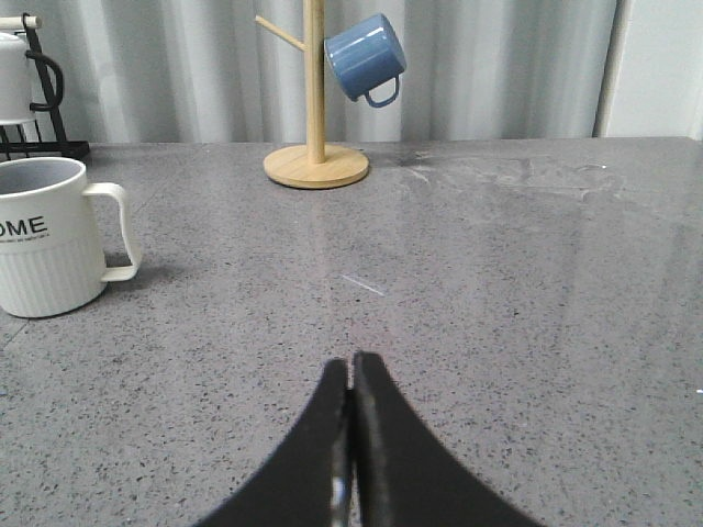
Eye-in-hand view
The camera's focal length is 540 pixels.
Input: Give the range difference of the point at x=85, y=277 relative to the point at x=544, y=391.
Output: Around 8.1 centimeters, I think.
Input: How far off is the point at x=281, y=399 from whoever took this picture?
Output: 31.6 centimeters from the camera.
Input: What is the distance between the camera and the point at x=151, y=395?
Output: The point at x=151, y=395 sits about 32.0 centimeters away.
Input: Does the camera see the point at x=464, y=93 at a greater distance than the point at x=611, y=461?
Output: Yep.
Input: Please report the distance between the lens and the point at x=404, y=166.
Output: It's roughly 68.0 centimeters from the lens.
